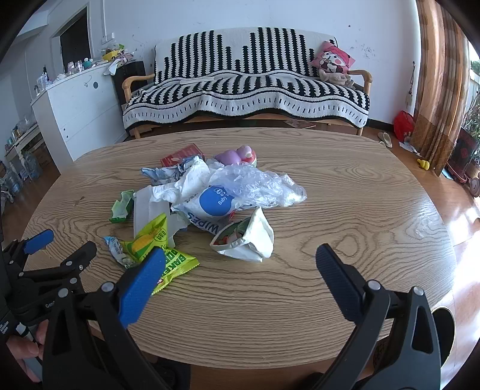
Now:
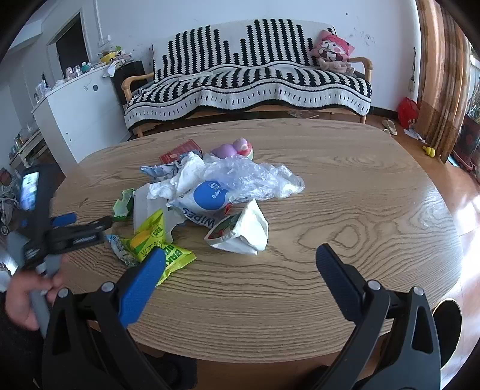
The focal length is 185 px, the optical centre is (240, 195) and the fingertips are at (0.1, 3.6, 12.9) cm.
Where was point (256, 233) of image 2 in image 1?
[263, 241]
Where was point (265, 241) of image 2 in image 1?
[271, 248]
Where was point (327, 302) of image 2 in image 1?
[330, 308]
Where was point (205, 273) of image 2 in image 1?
[208, 279]
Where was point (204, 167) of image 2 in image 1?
[208, 173]
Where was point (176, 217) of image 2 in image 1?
[179, 222]
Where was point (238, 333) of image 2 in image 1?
[243, 339]
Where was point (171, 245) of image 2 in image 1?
[174, 250]
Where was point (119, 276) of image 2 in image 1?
[117, 279]
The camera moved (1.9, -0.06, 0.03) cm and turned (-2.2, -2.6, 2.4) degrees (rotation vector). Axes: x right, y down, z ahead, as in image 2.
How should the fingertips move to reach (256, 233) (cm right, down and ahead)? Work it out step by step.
Match in image 1: (263, 241)
Lens distortion: small
With the camera's turn undone = (263, 241) rotated by (2.2, 2.6, -2.4) degrees = (273, 233)
Parallax in x = 273 - 256 = 17 px
Pixels from centre = 273 - 240 = 33 px
Depth = (focal length * move right - pixels from centre * move ahead) / parallax = (185 * 1.9 - 33 * 0.03) / 17 = (351.5 - 0.99) / 17 = 350.51 / 17 = 20.6 cm
Right of the camera = (x - centre x) * depth / focal length = (256 - 240) * 20.6 / 185 = 1.8 cm
Down from the camera = (y - centre y) * depth / focal length = (233 - 195) * 20.6 / 185 = 4.2 cm
From the fingertips = (right, down, depth) - fingertips = (1.8, 4.2, 20.6) - (0.1, 3.6, 12.9) = (1.7, 0.6, 7.7) cm
Between the fingers? no
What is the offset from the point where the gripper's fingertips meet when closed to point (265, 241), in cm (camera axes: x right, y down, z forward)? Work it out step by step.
Match in image 1: (271, 248)
Lens distortion: too large to triangulate
Depth by eye ≈ 21.0 cm
Right of the camera = (x - centre x) * depth / focal length = (265 - 240) * 21.0 / 185 = 2.8 cm
Down from the camera = (y - centre y) * depth / focal length = (241 - 195) * 21.0 / 185 = 5.2 cm
From the fingertips = (right, down, depth) - fingertips = (2.8, 5.2, 21.0) - (0.1, 3.6, 12.9) = (2.7, 1.6, 8.1) cm
Between the fingers? no
